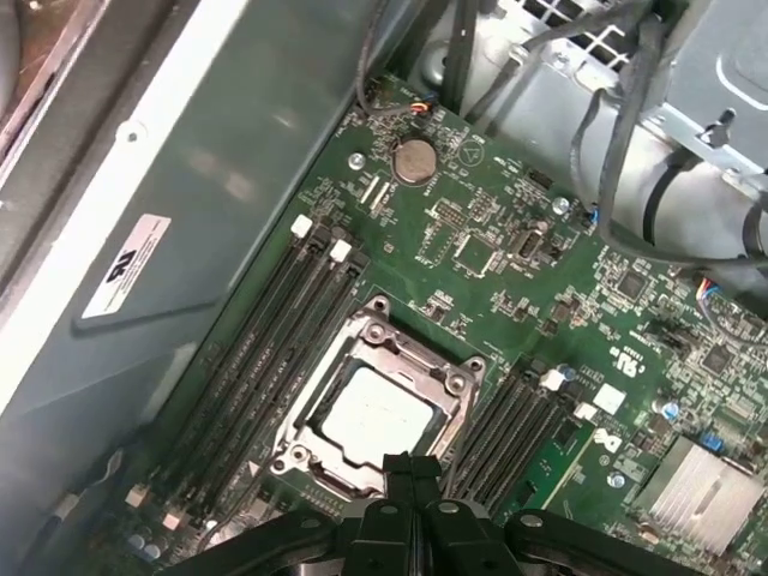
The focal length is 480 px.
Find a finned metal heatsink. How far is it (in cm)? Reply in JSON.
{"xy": [697, 497], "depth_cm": 23.3}
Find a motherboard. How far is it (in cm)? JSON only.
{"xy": [433, 294], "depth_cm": 23.6}
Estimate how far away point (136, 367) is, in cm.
18.4
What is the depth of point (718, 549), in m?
0.236
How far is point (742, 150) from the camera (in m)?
0.151
